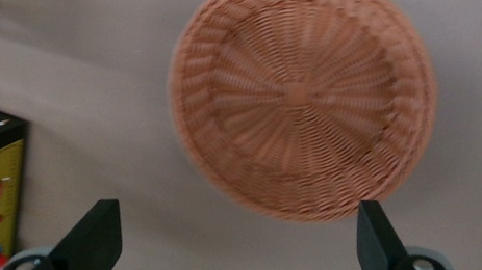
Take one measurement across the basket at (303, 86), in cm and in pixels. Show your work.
Real span ≈ 28.8 cm
Opposite edges: (188, 150), (418, 35)
Span in the image = √((418 - 188)² + (150 - 35)²) = 257 px
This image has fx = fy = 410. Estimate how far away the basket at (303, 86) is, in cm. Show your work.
Depth = focal length × real span / span in the image = 410 × 28.8 / 257 = 45.9 cm
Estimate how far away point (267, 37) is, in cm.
47.5
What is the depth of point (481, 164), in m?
0.475
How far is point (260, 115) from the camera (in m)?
0.498
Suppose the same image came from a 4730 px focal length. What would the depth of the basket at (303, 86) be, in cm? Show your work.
Depth = focal length × real span / span in the image = 4730 × 28.8 / 257 = 530.1 cm
